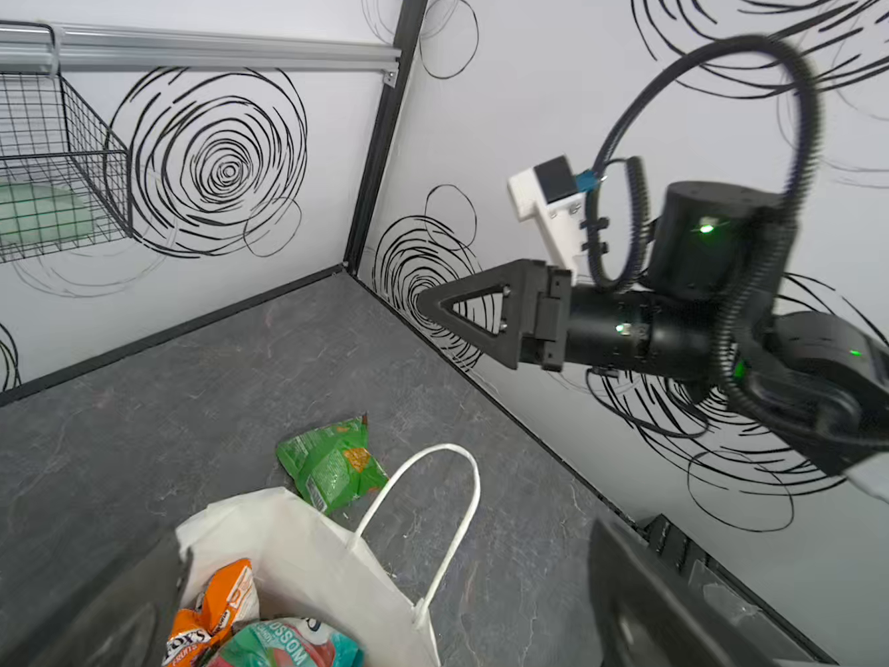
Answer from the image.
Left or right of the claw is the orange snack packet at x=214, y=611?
left
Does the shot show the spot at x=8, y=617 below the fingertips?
yes
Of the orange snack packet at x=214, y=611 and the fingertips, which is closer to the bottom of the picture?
the orange snack packet at x=214, y=611
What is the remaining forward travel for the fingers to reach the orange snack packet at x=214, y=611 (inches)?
6.3
